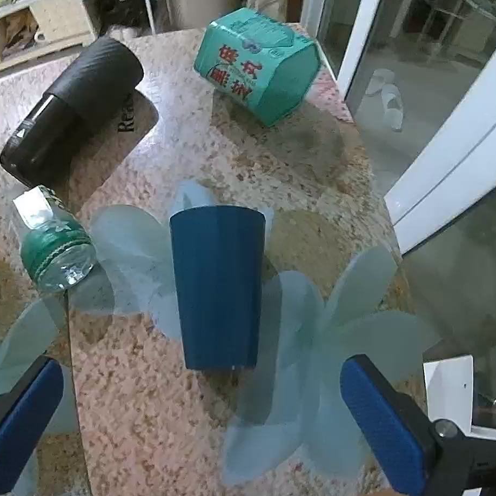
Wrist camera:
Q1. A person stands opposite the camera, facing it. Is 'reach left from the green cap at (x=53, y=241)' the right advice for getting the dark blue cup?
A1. yes

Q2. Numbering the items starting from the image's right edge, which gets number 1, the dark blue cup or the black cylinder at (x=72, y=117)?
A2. the dark blue cup

